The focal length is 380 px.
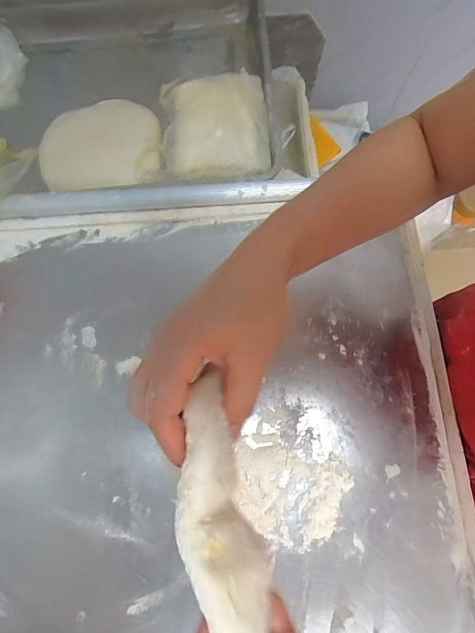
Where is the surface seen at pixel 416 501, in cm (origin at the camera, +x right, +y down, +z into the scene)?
(21.9, 22.7, 46.7)

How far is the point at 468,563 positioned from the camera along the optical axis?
1.489 feet

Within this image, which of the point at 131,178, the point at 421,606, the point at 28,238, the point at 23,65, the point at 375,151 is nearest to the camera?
the point at 375,151

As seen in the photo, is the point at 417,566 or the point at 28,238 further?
the point at 28,238

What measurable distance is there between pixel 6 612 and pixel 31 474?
0.15 m

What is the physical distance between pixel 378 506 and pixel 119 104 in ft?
2.35

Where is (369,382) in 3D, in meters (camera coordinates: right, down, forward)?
(0.170, 0.086, 0.492)

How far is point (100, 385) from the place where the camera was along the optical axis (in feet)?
1.61

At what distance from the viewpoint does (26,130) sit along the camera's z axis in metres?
0.66

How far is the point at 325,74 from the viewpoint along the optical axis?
0.94 meters

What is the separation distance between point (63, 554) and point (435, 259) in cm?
141.6

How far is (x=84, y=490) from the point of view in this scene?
0.46 m

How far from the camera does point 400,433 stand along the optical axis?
1.610ft

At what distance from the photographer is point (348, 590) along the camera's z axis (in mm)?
450

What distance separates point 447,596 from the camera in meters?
0.45

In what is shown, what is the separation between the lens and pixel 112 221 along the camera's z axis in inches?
21.39

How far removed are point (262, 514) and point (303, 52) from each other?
95.8 centimetres

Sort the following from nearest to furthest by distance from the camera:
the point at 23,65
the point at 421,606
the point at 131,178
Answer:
the point at 421,606 < the point at 131,178 < the point at 23,65

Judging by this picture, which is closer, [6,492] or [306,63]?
[6,492]

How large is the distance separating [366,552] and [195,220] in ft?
1.58

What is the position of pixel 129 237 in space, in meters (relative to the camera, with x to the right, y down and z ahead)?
(-0.156, -0.114, 0.548)

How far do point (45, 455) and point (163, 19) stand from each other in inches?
29.25
